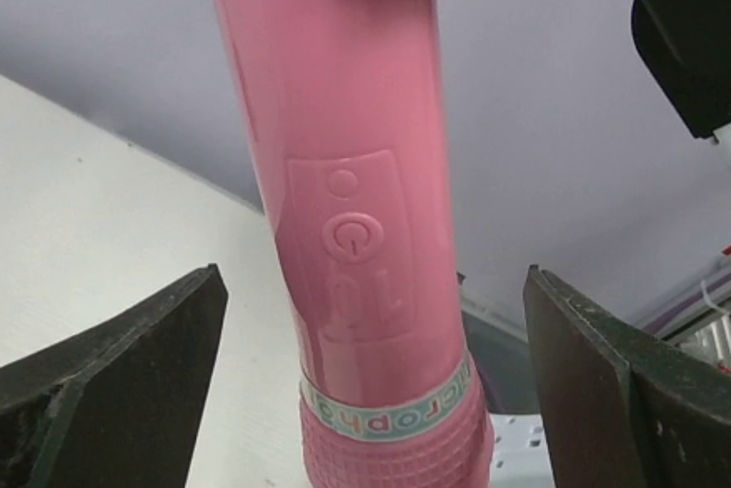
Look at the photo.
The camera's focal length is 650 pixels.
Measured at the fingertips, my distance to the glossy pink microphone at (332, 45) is 7.5 cm.
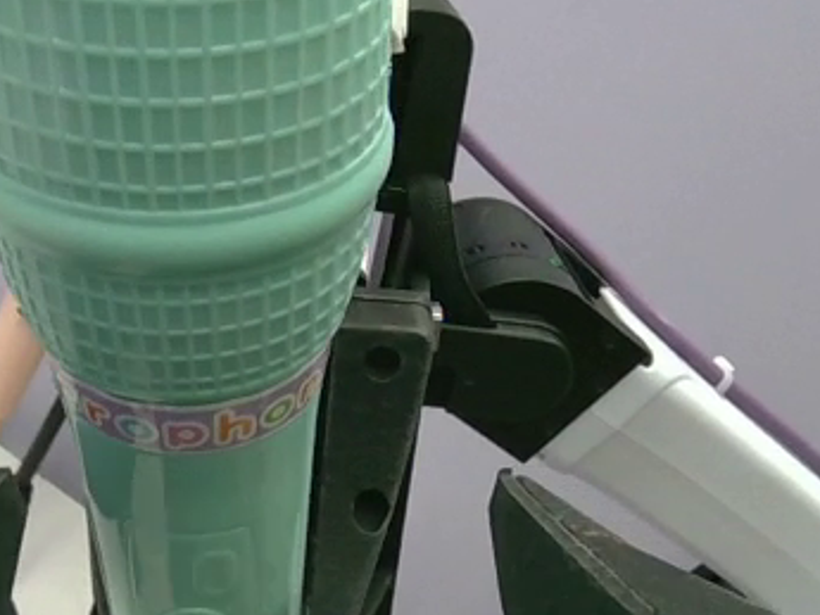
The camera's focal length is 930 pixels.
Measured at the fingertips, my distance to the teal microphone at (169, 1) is 8.9 cm.
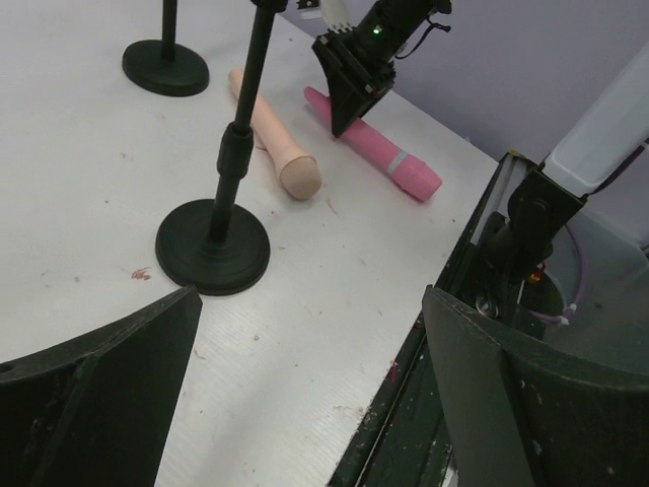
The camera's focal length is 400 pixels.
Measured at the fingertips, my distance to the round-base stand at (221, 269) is 24.1 cm.
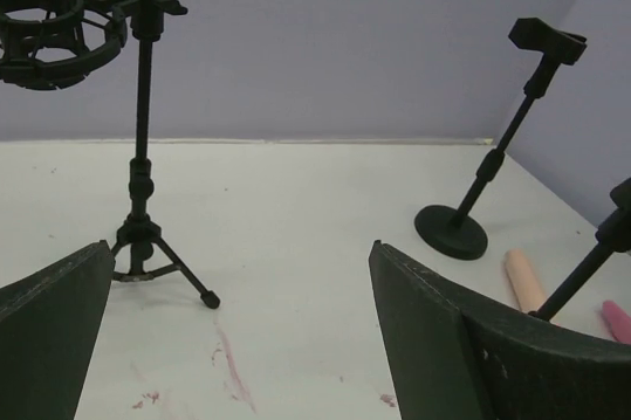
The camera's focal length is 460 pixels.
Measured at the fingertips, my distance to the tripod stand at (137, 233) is 31.4 cm.
